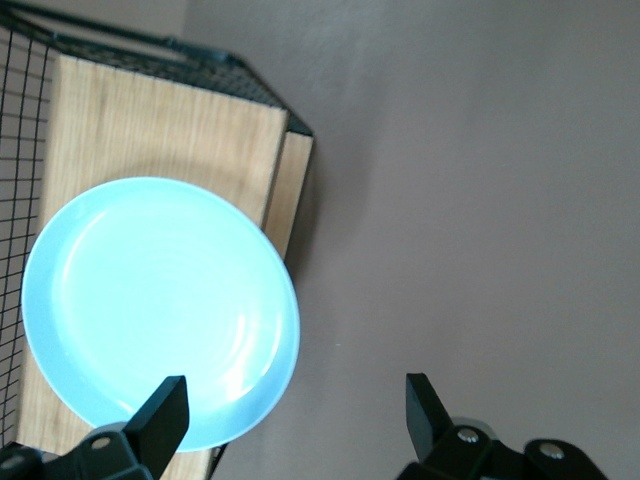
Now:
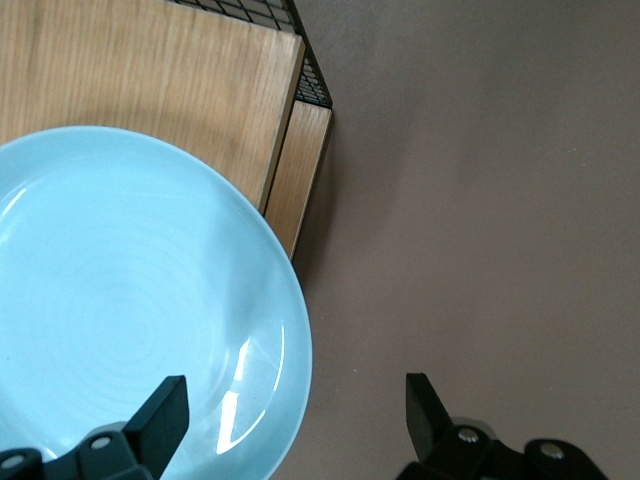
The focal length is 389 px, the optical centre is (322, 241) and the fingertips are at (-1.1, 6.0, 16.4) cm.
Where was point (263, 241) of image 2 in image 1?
[264, 250]
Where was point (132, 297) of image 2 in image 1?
[172, 290]
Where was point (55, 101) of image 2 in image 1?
[115, 155]
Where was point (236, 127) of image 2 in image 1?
[243, 172]
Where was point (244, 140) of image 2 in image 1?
[248, 180]
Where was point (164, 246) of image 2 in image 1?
[193, 254]
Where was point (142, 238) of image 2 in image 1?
[178, 248]
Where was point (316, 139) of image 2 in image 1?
[301, 161]
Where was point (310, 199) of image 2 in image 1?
[298, 208]
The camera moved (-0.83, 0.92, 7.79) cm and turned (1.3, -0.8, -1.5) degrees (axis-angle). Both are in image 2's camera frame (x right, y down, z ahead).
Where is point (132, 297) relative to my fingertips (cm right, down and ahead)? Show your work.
In image 1: (172, 290)
Lens distortion: small
Without the rotation = (172, 290) rotated by (-1.3, 0.8, 1.5) degrees = (176, 295)
Parallax in x = 176 − 132 = 44 px
Pixels from centre = 176 − 322 = -146 px
Depth = (focal length × move right − pixels from centre × move ahead) / parallax = (389 × (-0.83) − (-146) × 7.79) / 44 = (-322.87 − (-1137.34)) / 44 = 814.47 / 44 = 18.5 cm
Right of the camera = (x − centre x) × depth / focal length = (132 − 322) × 18.5 / 389 = -9.0 cm
Down from the camera = (y − centre y) × depth / focal length = (297 − 241) × 18.5 / 389 = 2.7 cm
Offset = (right, down, depth) − fingertips = (-9.0, 2.7, 18.5) − (-1.1, 6.0, 16.4) = (-7.9, -3.3, 2.1) cm
If I closed now, would that point be between the fingertips? no
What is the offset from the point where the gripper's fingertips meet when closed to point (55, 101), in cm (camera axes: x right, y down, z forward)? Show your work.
In image 1: (115, 155)
Lens distortion: small
Without the rotation = (115, 155) rotated by (-1.3, 0.8, 1.5) degrees = (125, 160)
Parallax in x = 125 − 55 = 70 px
Pixels from centre = 125 − 322 = -197 px
Depth = (focal length × move right − pixels from centre × move ahead) / parallax = (389 × (-0.83) − (-197) × 7.79) / 70 = (-322.87 − (-1534.63)) / 70 = 1211.76 / 70 = 17.3 cm
Right of the camera ≈ -12.1 cm
Down from the camera ≈ -6.3 cm
Offset = (right, down, depth) − fingertips = (-12.1, -6.3, 17.3) − (-1.1, 6.0, 16.4) = (-11.0, -12.3, 0.9) cm
If I closed now, would that point be between the fingertips? no
